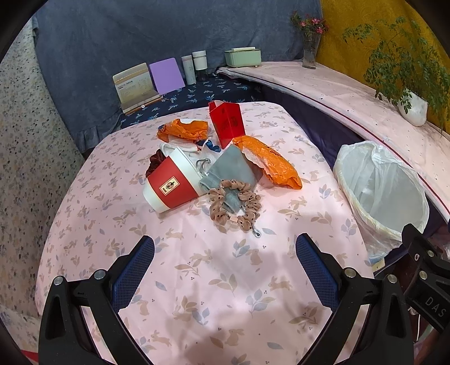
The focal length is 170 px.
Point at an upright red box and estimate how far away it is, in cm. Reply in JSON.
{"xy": [226, 123], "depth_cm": 35.3}
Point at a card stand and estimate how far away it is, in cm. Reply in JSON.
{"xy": [135, 84], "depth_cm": 75.4}
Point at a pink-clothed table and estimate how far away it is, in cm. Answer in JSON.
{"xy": [197, 280], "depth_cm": 19.7}
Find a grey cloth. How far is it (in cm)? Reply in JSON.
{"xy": [229, 171], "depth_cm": 26.9}
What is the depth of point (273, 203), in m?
0.26
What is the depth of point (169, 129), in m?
0.28
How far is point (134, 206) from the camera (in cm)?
29.0
